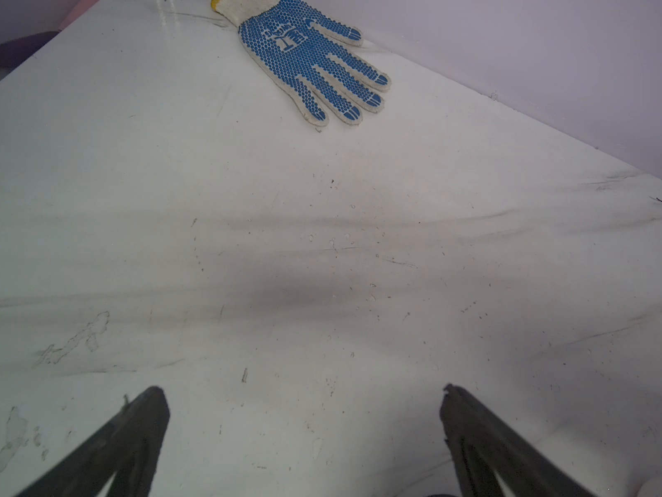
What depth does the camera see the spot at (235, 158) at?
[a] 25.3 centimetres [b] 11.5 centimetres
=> [a]
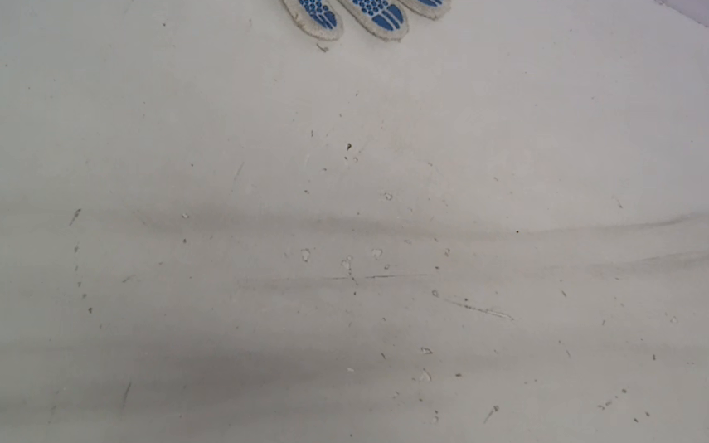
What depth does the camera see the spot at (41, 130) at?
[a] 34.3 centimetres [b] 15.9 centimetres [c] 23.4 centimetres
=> [c]
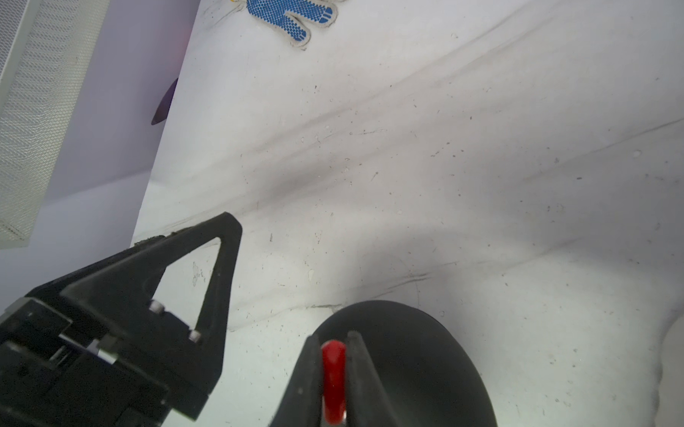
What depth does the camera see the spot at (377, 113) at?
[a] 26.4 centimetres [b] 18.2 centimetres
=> [a]
